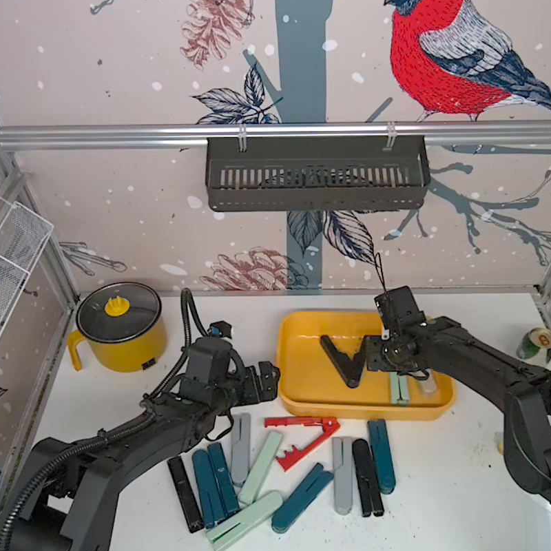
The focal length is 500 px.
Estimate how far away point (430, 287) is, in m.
1.275
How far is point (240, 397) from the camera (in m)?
0.826
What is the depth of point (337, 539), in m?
0.858
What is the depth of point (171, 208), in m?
1.103
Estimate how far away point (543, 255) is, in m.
1.205
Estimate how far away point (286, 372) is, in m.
1.072
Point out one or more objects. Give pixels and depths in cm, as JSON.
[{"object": "dark teal right pruning pliers", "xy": [379, 442], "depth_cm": 95.1}, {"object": "black middle pruning pliers", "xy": [370, 496], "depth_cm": 88.7}, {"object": "yellow electric cooking pot", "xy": [120, 322], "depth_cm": 103.2}, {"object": "dark teal angled pruning pliers", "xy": [317, 477], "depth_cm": 91.0}, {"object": "black left pruning pliers", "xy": [181, 479], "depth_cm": 90.0}, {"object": "red open pruning pliers", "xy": [294, 457], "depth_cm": 93.9}]
